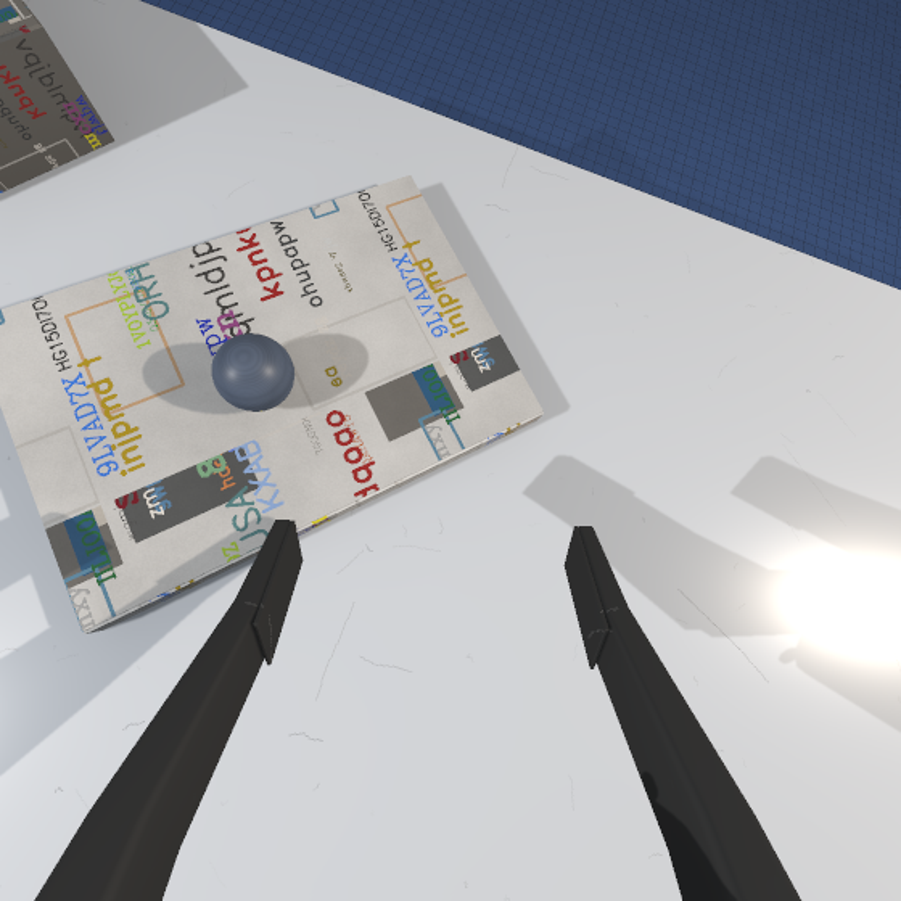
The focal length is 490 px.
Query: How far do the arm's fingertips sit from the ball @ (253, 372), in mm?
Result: Looks like 91 mm.
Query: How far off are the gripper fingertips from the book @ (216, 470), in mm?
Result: I estimate 104 mm.
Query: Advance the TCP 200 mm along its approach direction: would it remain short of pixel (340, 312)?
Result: No.
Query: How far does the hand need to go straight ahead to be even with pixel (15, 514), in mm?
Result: Still 46 mm.
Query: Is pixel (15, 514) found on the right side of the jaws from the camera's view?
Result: No.
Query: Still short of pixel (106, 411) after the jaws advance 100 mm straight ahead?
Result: No.
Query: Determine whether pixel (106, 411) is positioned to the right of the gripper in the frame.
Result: No.
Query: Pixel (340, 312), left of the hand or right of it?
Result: From what I can see, left.
